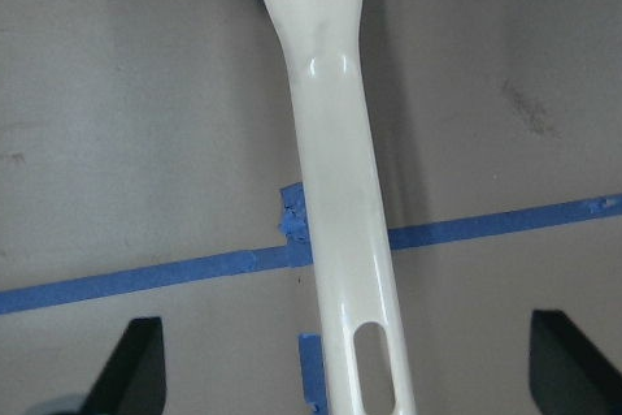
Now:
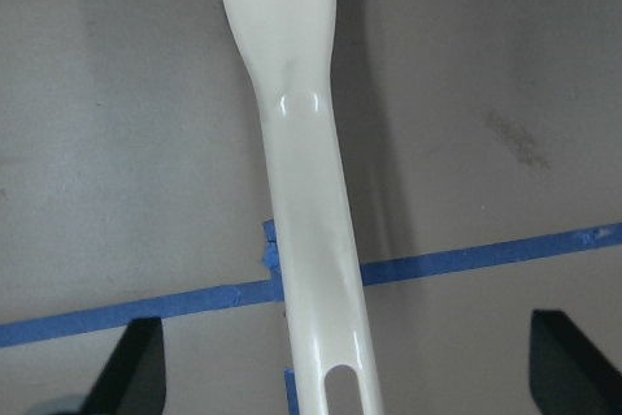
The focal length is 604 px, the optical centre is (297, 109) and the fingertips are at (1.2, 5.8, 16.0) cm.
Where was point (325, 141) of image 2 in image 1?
[354, 102]
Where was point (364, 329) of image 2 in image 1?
[391, 288]
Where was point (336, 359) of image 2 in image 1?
[365, 316]
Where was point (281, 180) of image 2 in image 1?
[311, 140]
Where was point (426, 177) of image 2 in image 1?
[441, 145]
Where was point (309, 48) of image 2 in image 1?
[340, 11]
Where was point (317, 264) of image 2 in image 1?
[346, 224]
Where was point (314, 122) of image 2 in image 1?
[344, 84]
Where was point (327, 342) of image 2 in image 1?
[357, 300]
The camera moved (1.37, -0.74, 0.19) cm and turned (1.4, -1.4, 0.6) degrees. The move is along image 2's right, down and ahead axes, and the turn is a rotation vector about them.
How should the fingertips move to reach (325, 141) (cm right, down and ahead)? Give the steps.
In image 1: (354, 102)
Lens distortion: small
Corrected for the turn = (354, 102) rotated by (-1.4, 1.4, -0.6) degrees = (369, 116)
Shift in x = 369 − 325 = 44 px
Pixels from centre = 369 − 297 = 72 px
Depth = (focal length × move right − pixels from centre × move ahead) / shift = (604 × 1.37 − 72 × 0.19) / 44 = (827.48 − 13.68) / 44 = 813.8 / 44 = 18.5 cm
Right of the camera = (x − centre x) × depth / focal length = (325 − 297) × 18.5 / 604 = 0.9 cm
Down from the camera = (y − centre y) × depth / focal length = (141 − 109) × 18.5 / 604 = 1.0 cm
From the fingertips = (right, down, depth) − fingertips = (0.9, 1.0, 18.5) − (1.2, 5.8, 16.0) = (-0.3, -4.8, 2.5) cm
Between the fingers? no
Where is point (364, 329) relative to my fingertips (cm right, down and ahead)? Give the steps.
In image 1: (391, 288)
Lens distortion: small
Corrected for the turn = (391, 288) rotated by (-1.4, 1.4, -0.6) degrees = (409, 304)
Shift in x = 409 − 364 = 45 px
Pixels from centre = 409 − 297 = 112 px
Depth = (focal length × move right − pixels from centre × move ahead) / shift = (604 × 1.37 − 112 × 0.19) / 45 = (827.48 − 21.28) / 45 = 806.2 / 45 = 17.9 cm
Right of the camera = (x − centre x) × depth / focal length = (364 − 297) × 17.9 / 604 = 2.0 cm
Down from the camera = (y − centre y) × depth / focal length = (329 − 109) × 17.9 / 604 = 6.5 cm
From the fingertips = (right, down, depth) − fingertips = (2.0, 6.5, 17.9) − (1.2, 5.8, 16.0) = (0.8, 0.7, 1.9) cm
Between the fingers? no
